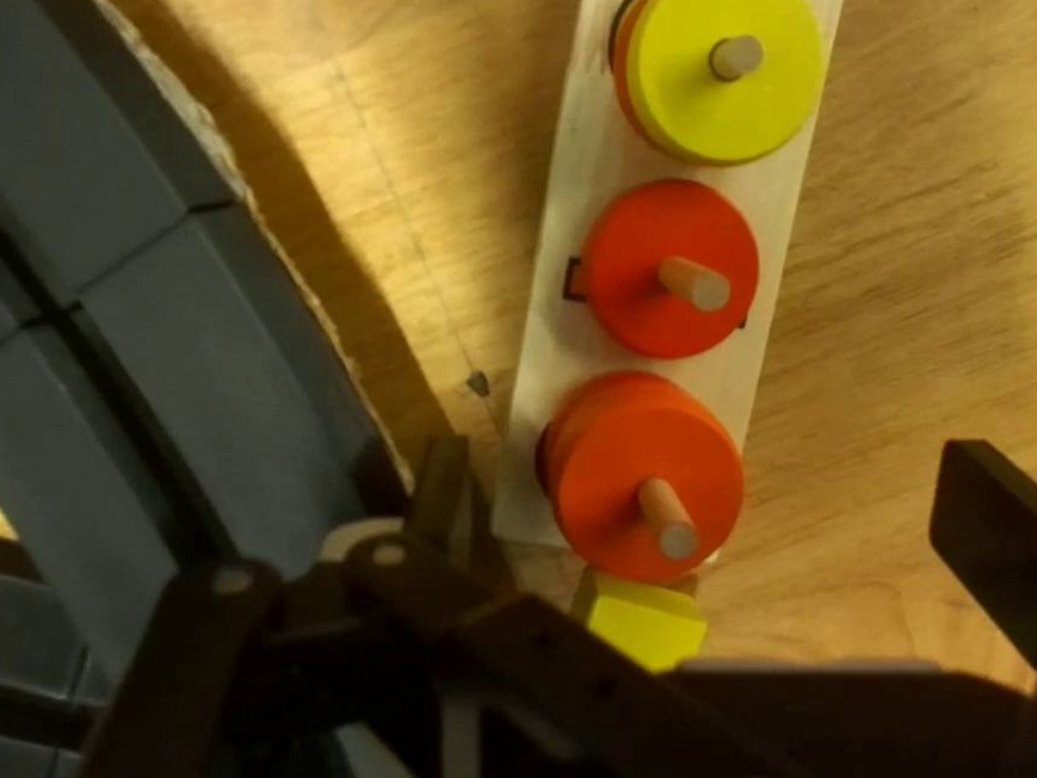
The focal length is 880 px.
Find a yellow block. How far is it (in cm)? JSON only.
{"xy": [646, 623], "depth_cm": 18.6}
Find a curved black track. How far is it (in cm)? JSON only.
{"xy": [122, 278], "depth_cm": 14.5}
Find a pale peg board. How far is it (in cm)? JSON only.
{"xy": [550, 338], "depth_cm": 19.0}
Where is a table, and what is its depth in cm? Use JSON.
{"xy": [920, 278], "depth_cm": 20.7}
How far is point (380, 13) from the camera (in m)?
0.185
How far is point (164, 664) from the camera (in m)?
0.093
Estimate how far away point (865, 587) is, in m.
0.223
